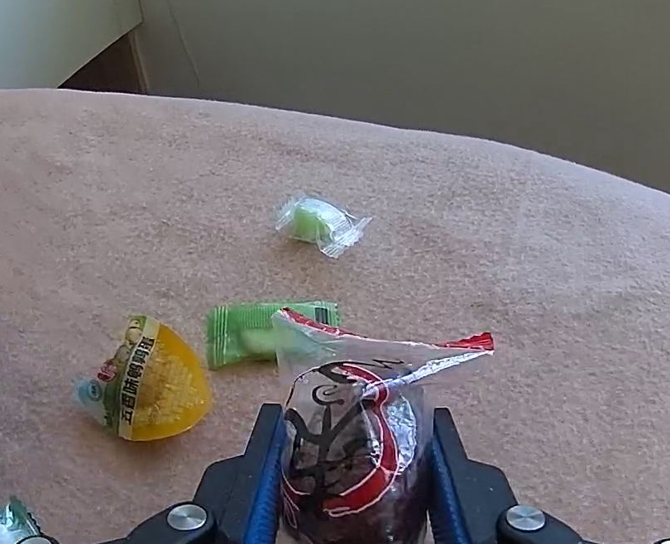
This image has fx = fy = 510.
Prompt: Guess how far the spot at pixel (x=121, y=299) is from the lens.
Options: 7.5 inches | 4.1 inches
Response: 7.5 inches

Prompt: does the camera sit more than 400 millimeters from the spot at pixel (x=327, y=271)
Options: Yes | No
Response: No

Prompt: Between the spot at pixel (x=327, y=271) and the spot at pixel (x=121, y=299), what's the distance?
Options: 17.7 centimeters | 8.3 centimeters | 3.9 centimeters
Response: 8.3 centimeters

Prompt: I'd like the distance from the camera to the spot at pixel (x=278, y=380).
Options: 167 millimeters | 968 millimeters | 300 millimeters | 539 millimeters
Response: 167 millimeters

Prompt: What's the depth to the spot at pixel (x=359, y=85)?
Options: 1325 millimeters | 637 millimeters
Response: 637 millimeters

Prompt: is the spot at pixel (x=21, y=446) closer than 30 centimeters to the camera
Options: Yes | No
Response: Yes

